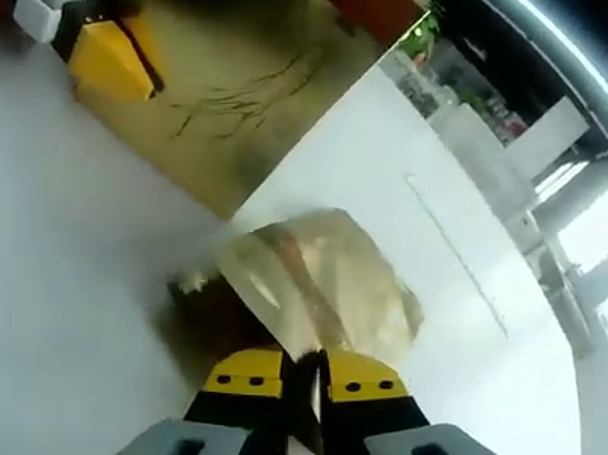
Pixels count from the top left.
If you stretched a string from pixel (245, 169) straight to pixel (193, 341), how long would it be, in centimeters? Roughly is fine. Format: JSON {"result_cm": 9}
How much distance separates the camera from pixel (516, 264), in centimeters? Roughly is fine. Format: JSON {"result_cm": 71}
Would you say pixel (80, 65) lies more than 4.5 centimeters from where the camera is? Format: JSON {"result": true}
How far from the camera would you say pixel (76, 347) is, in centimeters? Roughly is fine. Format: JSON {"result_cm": 9}
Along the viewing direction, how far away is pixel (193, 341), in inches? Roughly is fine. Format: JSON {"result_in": 5}
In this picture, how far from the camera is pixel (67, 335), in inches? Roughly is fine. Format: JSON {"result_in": 4}
